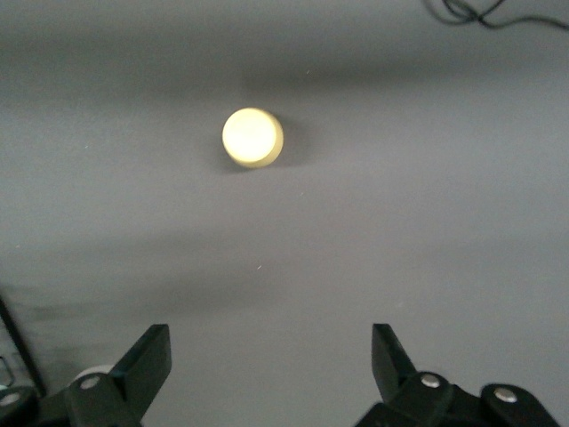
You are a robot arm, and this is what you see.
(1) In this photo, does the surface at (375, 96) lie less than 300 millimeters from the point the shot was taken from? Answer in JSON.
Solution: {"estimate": false}
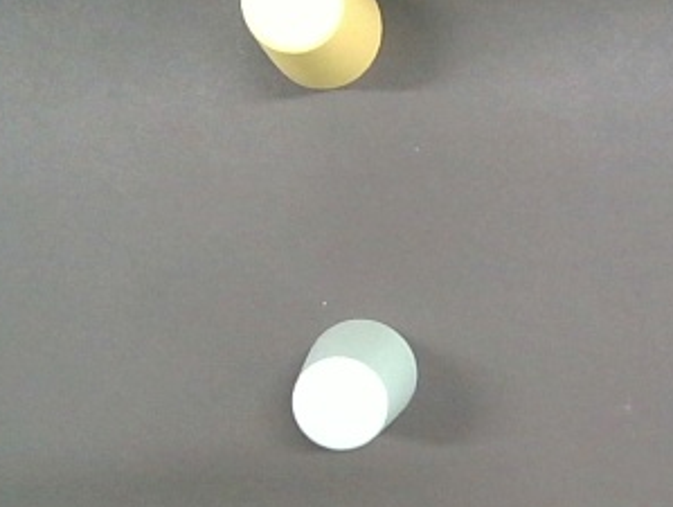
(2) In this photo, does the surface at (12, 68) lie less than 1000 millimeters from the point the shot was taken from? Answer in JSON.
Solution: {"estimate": true}
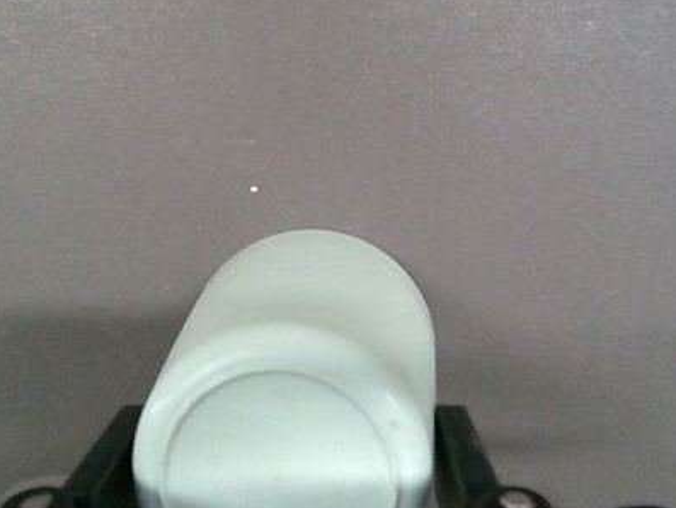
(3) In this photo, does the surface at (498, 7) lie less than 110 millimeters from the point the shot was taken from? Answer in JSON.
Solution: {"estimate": false}
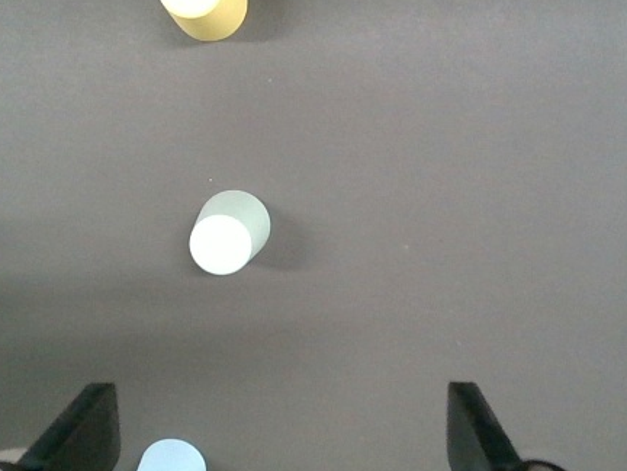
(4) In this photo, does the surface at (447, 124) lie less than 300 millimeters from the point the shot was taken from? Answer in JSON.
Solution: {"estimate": false}
